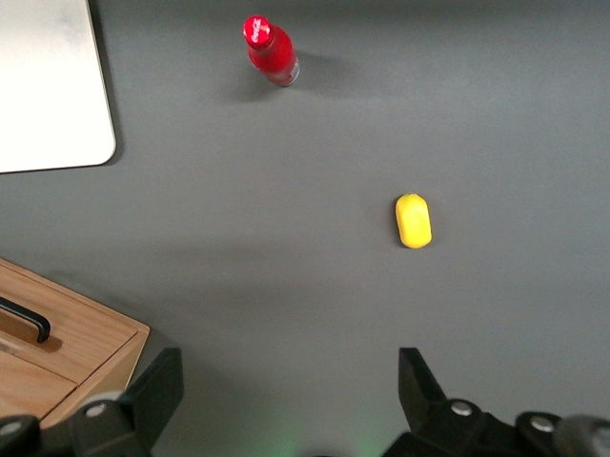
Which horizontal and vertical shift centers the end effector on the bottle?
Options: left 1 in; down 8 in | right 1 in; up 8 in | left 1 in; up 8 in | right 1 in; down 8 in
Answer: left 1 in; up 8 in
